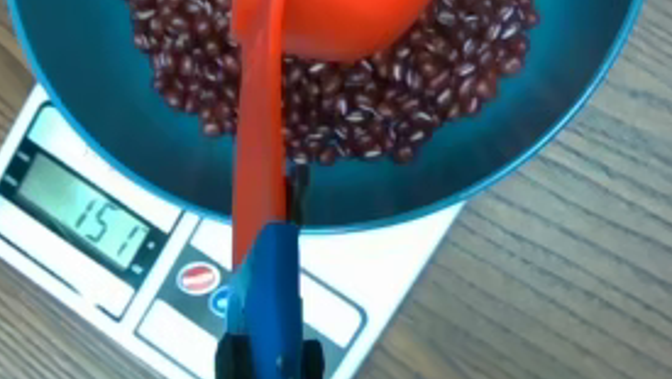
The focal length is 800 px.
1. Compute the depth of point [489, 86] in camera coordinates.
The camera sees point [489, 86] at a depth of 23.7 cm.
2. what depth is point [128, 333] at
Point [128, 333] appears at a camera distance of 28.6 cm.
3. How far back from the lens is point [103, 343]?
Seen from the camera, point [103, 343] lies at a depth of 30.2 cm.
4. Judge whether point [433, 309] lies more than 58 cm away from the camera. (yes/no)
no
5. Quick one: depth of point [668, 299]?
Looking through the camera, point [668, 299] is about 28.3 cm away.
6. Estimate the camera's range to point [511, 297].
From where the picture was taken, point [511, 297] is about 28.8 cm away.
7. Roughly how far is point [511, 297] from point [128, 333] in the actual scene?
The segment joining point [511, 297] and point [128, 333] has a length of 13.8 cm.
